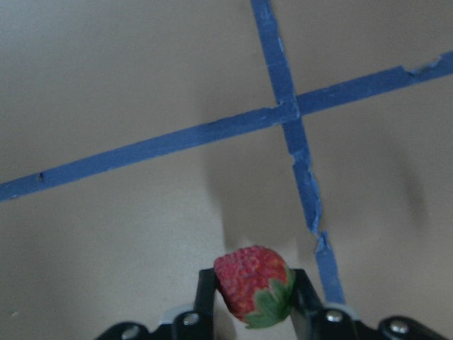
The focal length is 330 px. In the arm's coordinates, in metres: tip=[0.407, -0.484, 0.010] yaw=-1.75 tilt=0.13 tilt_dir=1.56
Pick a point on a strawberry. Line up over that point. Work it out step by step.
Strawberry: at (255, 278)
Spot straight below the gripper: (252, 289)
Error right in the picture ≈ 0.003 m
Error up in the picture ≈ 0.018 m
Picture right, in the arm's axes = (cos(yaw), sin(yaw)) = (cos(-1.75), sin(-1.75)) = (-0.178, -0.984)
Picture up, in the arm's axes = (-sin(yaw), cos(yaw)) = (0.984, -0.178)
Move = error right × picture right + error up × picture up = 0.003 × (-0.178, -0.984) + 0.018 × (0.984, -0.178) = (0.017, -0.006) m
Goal = tip + move = (0.407, -0.484) + (0.017, -0.006) = (0.424, -0.490) m
Distance to move = √(0.017² + (-0.006)²) = 0.018 m
Already lined up (within 0.02 m)? 0.018 < 0.02, so yes
